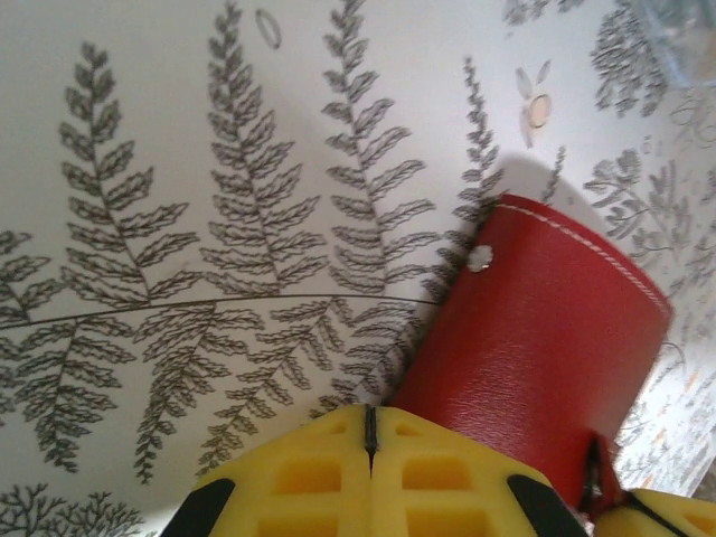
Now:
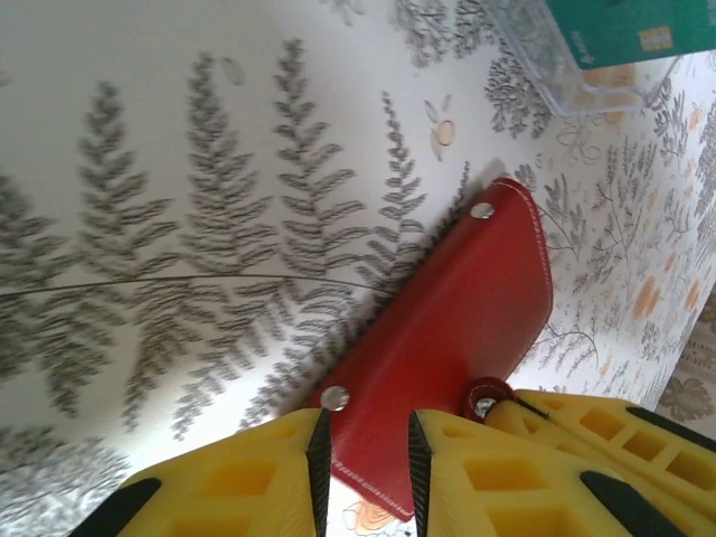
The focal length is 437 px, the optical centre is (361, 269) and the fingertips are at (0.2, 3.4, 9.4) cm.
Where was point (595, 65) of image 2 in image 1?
out of view
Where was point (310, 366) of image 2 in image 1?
[363, 397]
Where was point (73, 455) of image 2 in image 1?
[76, 513]
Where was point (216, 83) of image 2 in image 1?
[244, 44]
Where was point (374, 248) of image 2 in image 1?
[444, 257]
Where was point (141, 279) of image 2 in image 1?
[152, 305]
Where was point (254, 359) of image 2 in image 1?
[295, 393]
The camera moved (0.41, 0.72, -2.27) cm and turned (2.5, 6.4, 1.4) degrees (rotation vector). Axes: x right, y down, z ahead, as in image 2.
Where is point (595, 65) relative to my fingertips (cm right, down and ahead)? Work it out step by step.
Same point in image 1: out of view, so can't triangulate
Depth ≈ 16.0 cm
Right of the camera ≈ 8.7 cm
Down from the camera ≈ -7.6 cm
From the fingertips = (right, down, depth) − fingertips = (8.7, -7.6, 16.0) − (0.2, 3.4, 9.4) = (8.5, -11.0, 6.6) cm
Between the fingers? no
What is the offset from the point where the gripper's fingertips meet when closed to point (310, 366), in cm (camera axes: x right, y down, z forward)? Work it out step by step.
Same point in image 1: (363, 397)
Lens distortion: small
Without the rotation = (363, 397) rotated by (-2.5, -6.4, -1.4) degrees = (317, 419)
Parallax in y = 419 − 366 = 53 px
Pixels from centre = 419 − 269 = 150 px
Depth = (focal length × move down − pixels from centre × move ahead) / parallax = (437 × 0.72 − 150 × (-2.27)) / 53 = (314.64 − (-340.5)) / 53 = 655.14 / 53 = 12.4 cm
Right of the camera = (x − centre x) × depth / focal length = (310 − 361) × 12.4 / 437 = -1.4 cm
Down from the camera = (y − centre y) × depth / focal length = (366 − 269) × 12.4 / 437 = 2.8 cm
From the fingertips = (right, down, depth) − fingertips = (-1.4, 2.8, 12.4) − (0.2, 3.4, 9.4) = (-1.6, -0.6, 3.0) cm
Between the fingers? no
